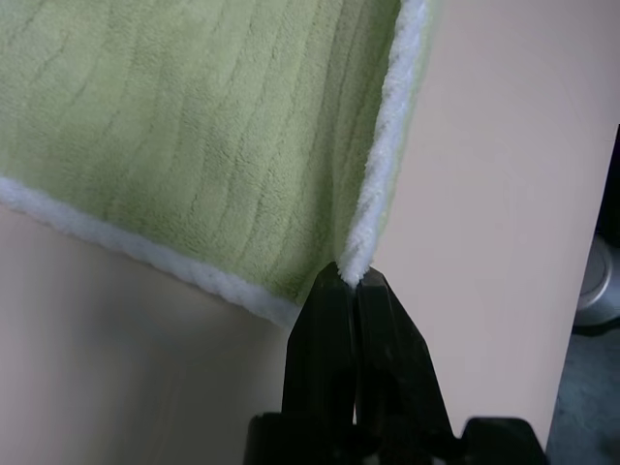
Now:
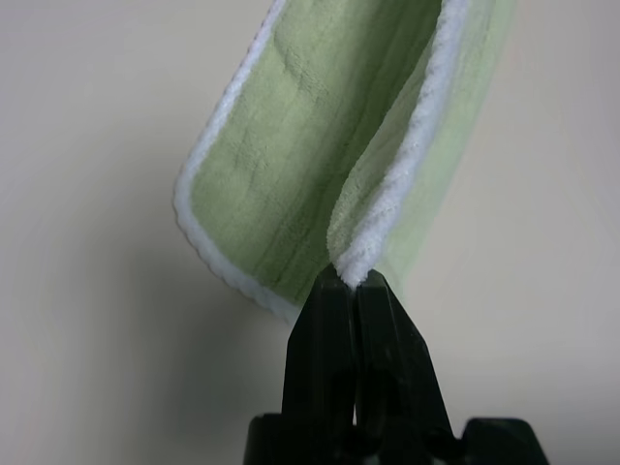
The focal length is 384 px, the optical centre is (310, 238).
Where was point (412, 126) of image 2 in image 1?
moved
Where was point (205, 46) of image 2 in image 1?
out of view
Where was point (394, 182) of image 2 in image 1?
moved
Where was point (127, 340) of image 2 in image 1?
out of view
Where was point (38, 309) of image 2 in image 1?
out of view
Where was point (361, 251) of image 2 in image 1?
moved
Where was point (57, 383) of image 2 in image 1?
out of view
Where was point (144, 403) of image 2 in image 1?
out of view
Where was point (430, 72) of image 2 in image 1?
moved
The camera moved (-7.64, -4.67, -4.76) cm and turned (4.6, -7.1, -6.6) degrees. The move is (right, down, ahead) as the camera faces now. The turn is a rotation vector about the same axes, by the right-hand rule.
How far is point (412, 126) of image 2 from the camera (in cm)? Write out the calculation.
In image 1: it moved, so can't triangulate
Estimated depth ≈ 10.8 cm
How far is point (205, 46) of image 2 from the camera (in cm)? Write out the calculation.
In image 1: out of view, so can't triangulate
Estimated depth ≈ 20.0 cm
